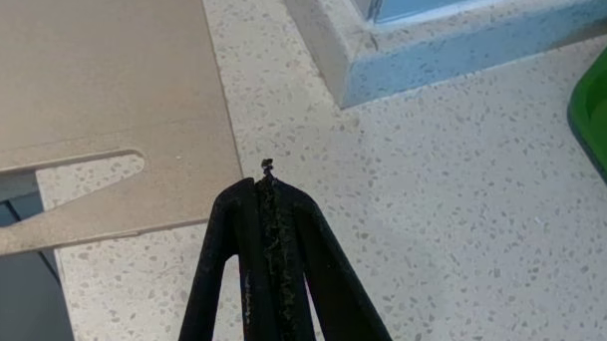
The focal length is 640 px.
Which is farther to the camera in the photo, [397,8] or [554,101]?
[554,101]

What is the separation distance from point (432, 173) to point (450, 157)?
15 mm

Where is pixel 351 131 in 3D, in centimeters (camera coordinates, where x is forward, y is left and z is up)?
(35.3, -2.3, 2.0)

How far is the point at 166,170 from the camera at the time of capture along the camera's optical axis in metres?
0.328

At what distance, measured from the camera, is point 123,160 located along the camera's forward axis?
33.2 cm

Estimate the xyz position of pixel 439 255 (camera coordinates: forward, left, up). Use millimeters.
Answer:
(324, -64, -42)

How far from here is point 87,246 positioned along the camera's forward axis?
30.7 centimetres

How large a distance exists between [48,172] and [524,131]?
10.02 inches

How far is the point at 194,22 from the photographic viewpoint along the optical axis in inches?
14.79

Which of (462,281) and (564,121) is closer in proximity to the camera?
(462,281)

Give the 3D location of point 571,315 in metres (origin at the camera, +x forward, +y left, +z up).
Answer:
(0.317, -0.123, -0.068)

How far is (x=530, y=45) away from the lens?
1.253 ft

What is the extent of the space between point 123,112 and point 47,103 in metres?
0.043

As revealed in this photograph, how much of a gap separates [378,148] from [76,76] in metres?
0.170

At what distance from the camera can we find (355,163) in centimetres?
34.4

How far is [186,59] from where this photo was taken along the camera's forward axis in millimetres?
363

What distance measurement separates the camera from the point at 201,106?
0.348 metres

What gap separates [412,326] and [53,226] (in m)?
0.180

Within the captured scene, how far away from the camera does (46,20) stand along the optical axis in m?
0.367

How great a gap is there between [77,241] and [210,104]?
104mm
